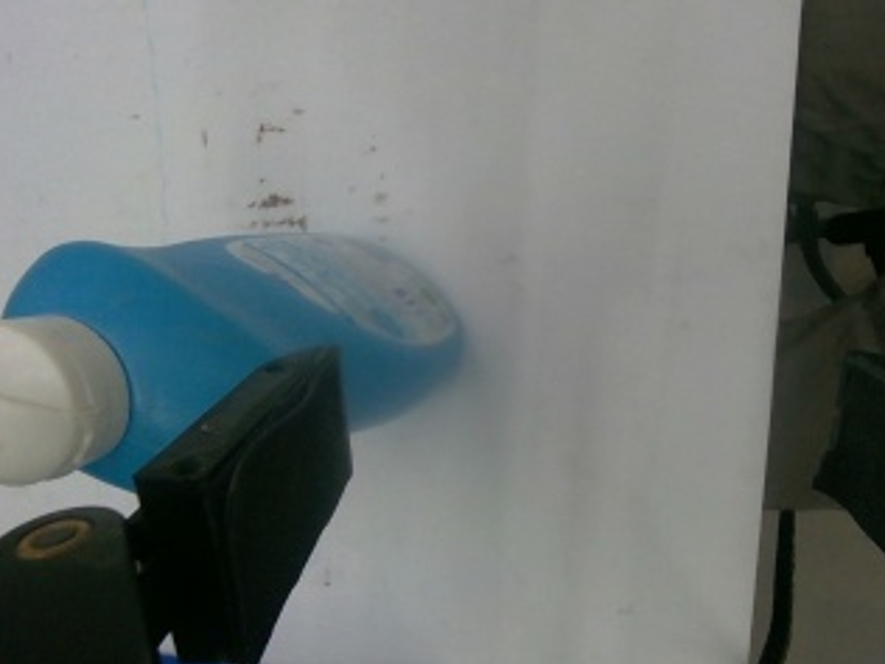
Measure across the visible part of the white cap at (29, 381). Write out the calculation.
Physical size ≈ 3.2 cm
Opposite edges: (29, 317), (29, 483)
Size in the image = 483 - 317 = 166 px
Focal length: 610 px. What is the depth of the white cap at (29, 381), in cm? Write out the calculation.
Depth = focal length · physical size / size in the image = 610 · 3.2 / 166 = 11.8 cm
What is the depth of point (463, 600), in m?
0.319
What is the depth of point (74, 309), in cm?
13.4
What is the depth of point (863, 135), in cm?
37.6
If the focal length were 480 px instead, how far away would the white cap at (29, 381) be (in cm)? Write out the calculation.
Depth = focal length · physical size / size in the image = 480 · 3.2 / 166 = 9.3 cm
